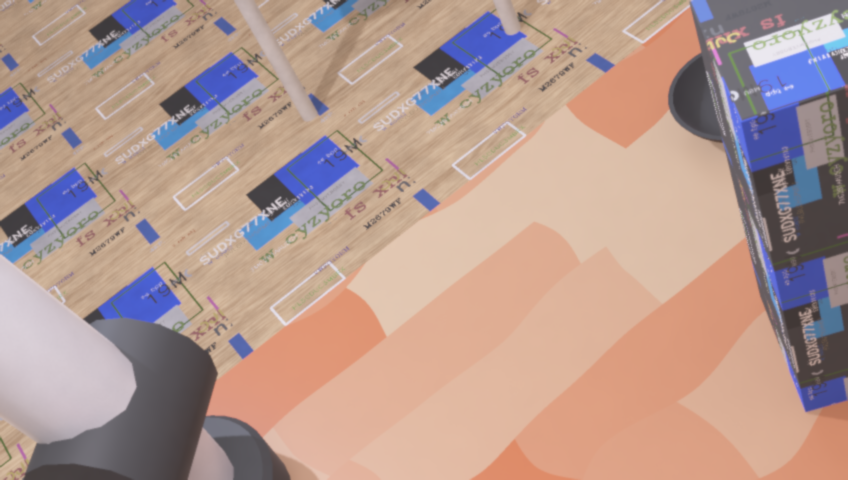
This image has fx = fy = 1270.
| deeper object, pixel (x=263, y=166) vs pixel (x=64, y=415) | pixel (x=263, y=166) |
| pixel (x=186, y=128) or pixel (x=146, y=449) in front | pixel (x=146, y=449) |
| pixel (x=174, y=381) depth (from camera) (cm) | 61.4 |
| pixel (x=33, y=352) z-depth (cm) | 55.7 |
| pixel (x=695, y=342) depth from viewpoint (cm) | 66.8 |
